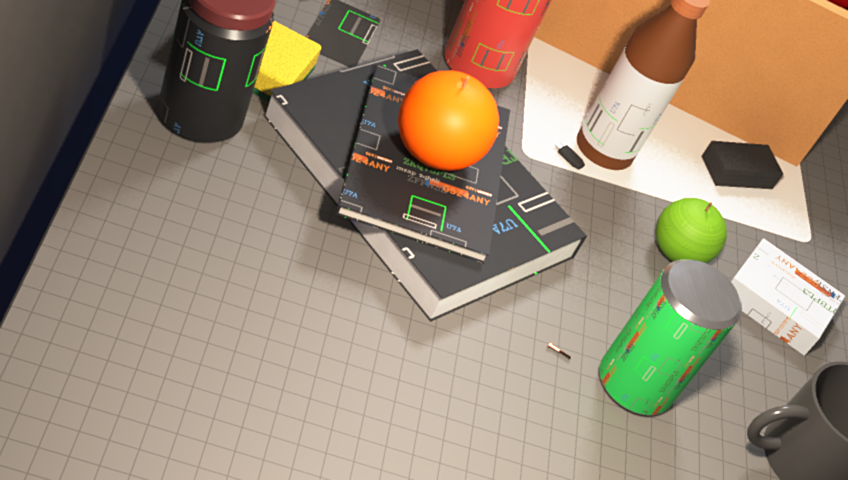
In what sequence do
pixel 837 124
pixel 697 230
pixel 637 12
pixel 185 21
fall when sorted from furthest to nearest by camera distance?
pixel 837 124 > pixel 637 12 > pixel 697 230 > pixel 185 21

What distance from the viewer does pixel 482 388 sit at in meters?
1.000

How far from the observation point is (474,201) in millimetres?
1073

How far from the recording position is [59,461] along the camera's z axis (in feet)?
2.786

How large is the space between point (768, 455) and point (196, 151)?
52.3 cm

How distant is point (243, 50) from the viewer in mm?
1006

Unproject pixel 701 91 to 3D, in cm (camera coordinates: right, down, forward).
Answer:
(27.6, -14.7, 129.7)

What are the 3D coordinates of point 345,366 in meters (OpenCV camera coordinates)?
(-0.058, 0.094, 0.973)

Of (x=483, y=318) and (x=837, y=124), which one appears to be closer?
(x=483, y=318)

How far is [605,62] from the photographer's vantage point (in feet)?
4.305

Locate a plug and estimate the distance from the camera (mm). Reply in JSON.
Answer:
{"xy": [570, 156], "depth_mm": 1204}

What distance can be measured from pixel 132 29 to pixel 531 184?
0.433 metres

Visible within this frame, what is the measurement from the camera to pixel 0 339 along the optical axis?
0.895 meters

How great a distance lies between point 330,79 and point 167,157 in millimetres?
166

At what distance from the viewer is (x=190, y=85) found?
1030 mm

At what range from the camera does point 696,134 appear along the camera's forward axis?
1.299 m

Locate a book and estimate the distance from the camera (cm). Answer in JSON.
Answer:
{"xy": [415, 186], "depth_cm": 106.3}

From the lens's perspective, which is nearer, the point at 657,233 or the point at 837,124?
the point at 657,233

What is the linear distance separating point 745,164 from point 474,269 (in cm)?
35.5
